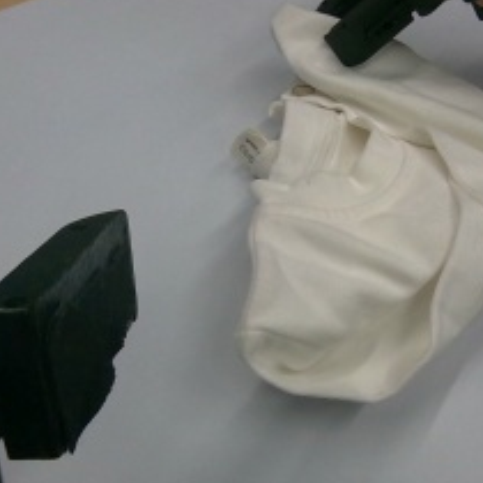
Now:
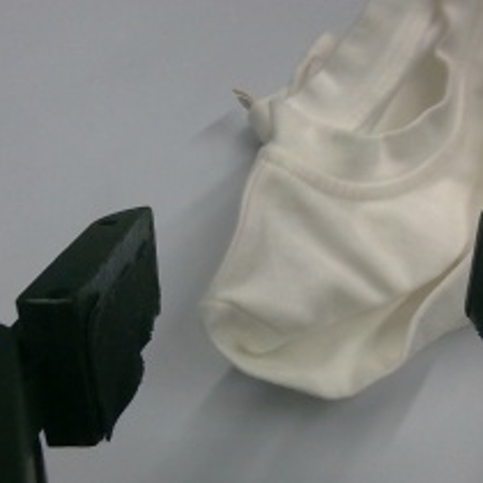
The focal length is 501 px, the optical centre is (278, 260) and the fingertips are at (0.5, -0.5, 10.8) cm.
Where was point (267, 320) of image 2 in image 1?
[301, 338]
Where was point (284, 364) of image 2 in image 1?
[323, 375]
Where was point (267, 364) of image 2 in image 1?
[308, 379]
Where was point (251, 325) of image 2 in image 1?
[287, 345]
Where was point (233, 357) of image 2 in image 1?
[273, 378]
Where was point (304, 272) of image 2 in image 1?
[323, 286]
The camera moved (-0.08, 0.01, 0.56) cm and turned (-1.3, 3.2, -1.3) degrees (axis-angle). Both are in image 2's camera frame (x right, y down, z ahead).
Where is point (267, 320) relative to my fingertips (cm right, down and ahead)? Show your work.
Match in image 1: (301, 338)
Lens distortion: small
With the camera's turn undone = (301, 338) rotated by (1.3, -3.2, 1.3) degrees = (271, 327)
Shift in y = 327 - 320 = 7 px, too small to triangulate
Depth ≈ 16.0 cm
Right of the camera = (x - centre x) · depth / focal length = (267 - 278) · 16.0 / 501 = -0.4 cm
Down from the camera = (y - centre y) · depth / focal length = (320 - 260) · 16.0 / 501 = 1.9 cm
From the fingertips = (right, down, depth) - fingertips = (-0.4, 1.9, 16.0) - (0.5, -0.5, 10.8) = (-0.9, 2.4, 5.2) cm
Would the fingertips close on that exact spot? no
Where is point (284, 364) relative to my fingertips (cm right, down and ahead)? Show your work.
Match in image 1: (323, 375)
Lens distortion: small
With the camera's turn undone = (323, 375) rotated by (1.3, -3.2, 1.3) degrees = (292, 363)
Shift in x = 292 - 284 = 8 px, too small to triangulate
Depth ≈ 16.3 cm
Right of the camera = (x - centre x) · depth / focal length = (284 - 278) · 16.3 / 501 = 0.2 cm
Down from the camera = (y - centre y) · depth / focal length = (364 - 260) · 16.3 / 501 = 3.4 cm
From the fingertips = (right, down, depth) - fingertips = (0.2, 3.4, 16.3) - (0.5, -0.5, 10.8) = (-0.3, 3.9, 5.5) cm
Would the fingertips close on that exact spot? no
